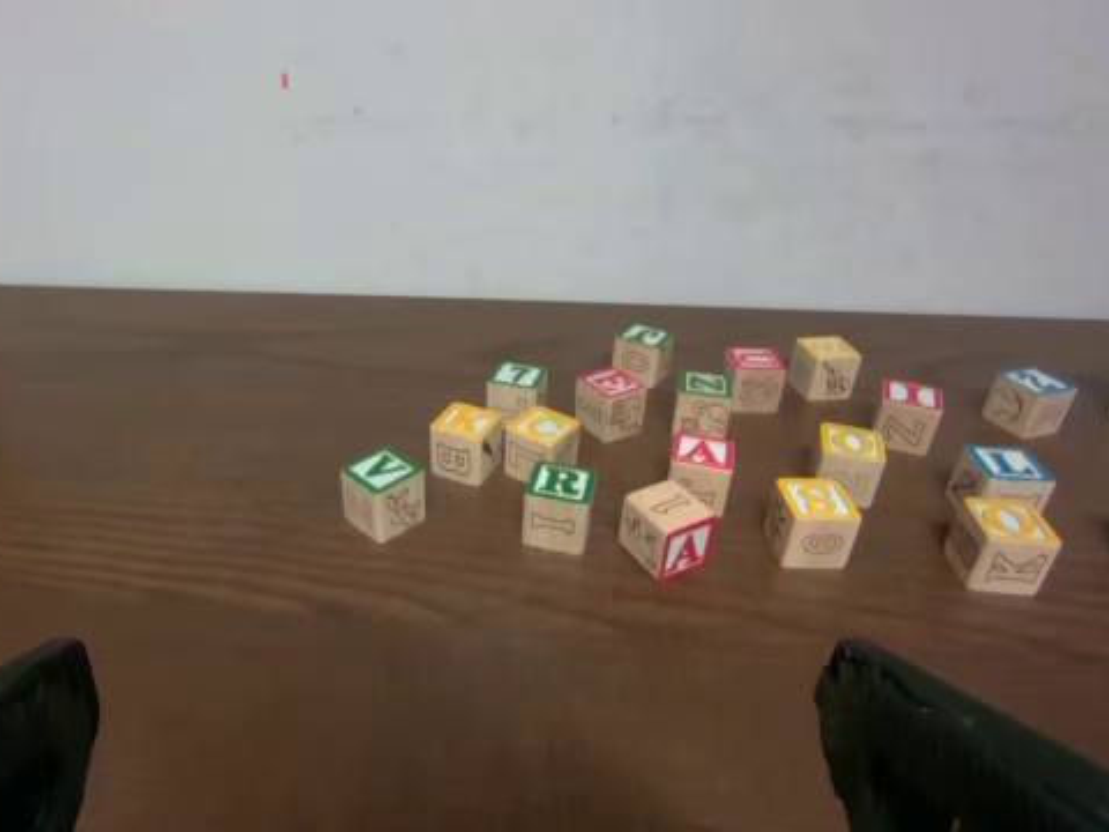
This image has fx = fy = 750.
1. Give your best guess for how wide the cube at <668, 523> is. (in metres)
0.046
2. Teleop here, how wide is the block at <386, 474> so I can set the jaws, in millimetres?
40
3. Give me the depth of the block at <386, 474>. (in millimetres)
363
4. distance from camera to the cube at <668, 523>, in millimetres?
329
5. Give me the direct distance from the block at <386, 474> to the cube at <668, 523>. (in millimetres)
132
